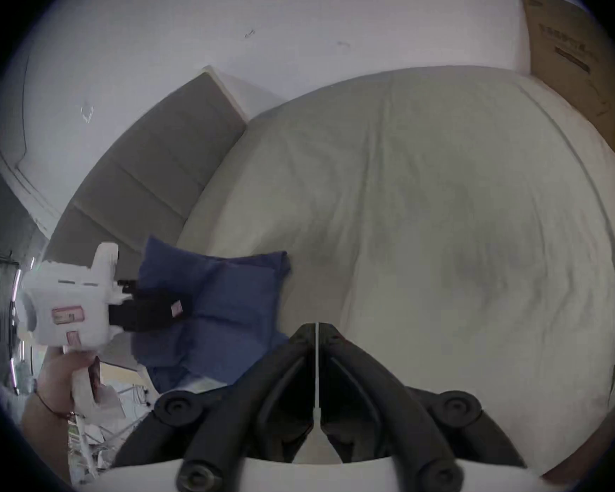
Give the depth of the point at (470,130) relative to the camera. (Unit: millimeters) About 260 mm.
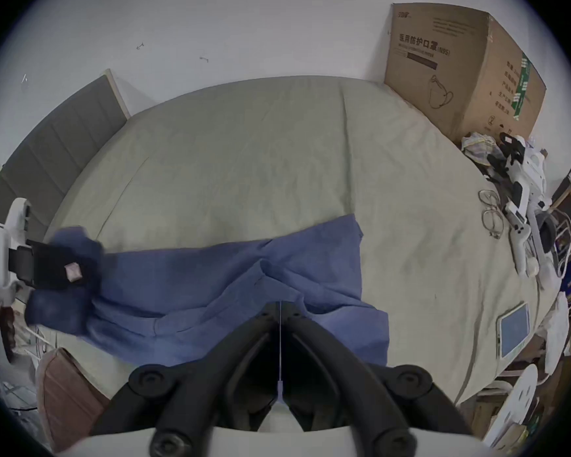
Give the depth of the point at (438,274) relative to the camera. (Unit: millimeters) About 196 mm.
